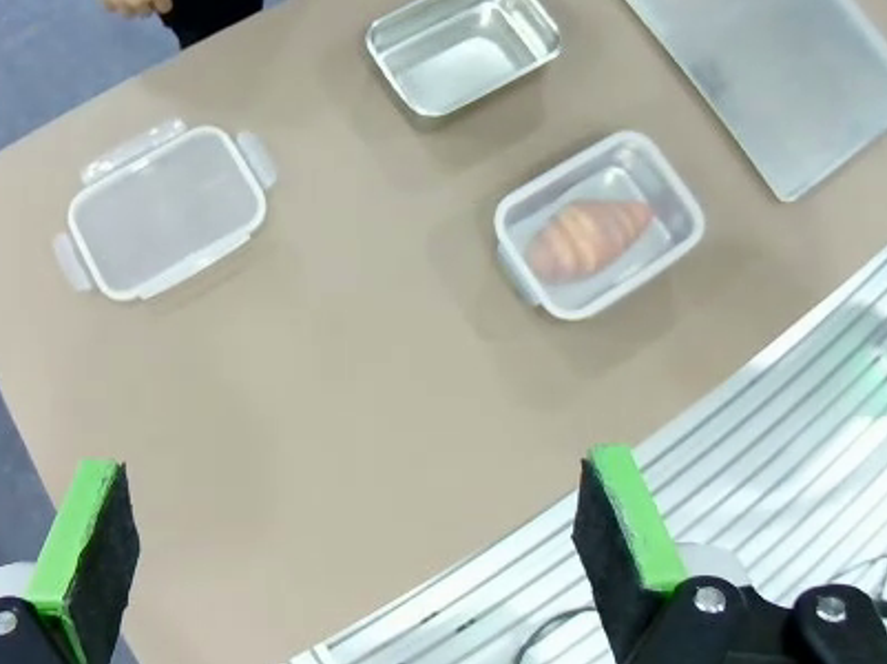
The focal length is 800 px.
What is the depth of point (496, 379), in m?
0.747
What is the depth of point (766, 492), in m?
0.837
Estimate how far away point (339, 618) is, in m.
0.681
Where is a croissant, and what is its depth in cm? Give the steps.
Location: (589, 233)
Edge pixels: (561, 210), (611, 260)
Span in pixels = √((611 - 561)² + (260 - 210)²) = 71 px
Actual span ≈ 7.0 cm
Depth = focal length × actual span / span in pixels = 800 × 7.0 / 71 = 78.9 cm
